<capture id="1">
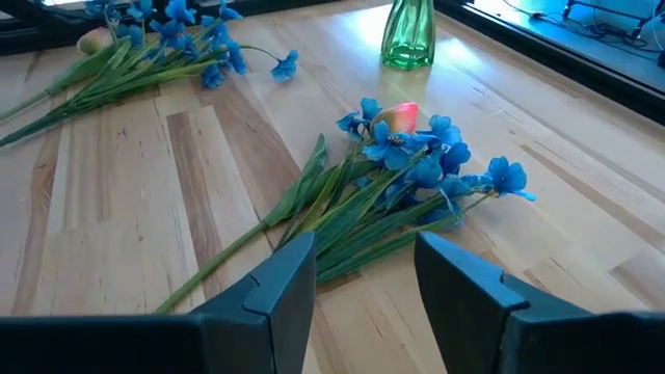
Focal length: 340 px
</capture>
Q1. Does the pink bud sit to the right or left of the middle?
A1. left

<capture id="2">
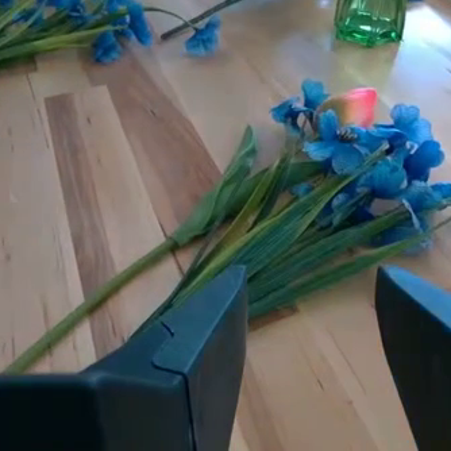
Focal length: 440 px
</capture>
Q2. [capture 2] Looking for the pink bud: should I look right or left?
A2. right

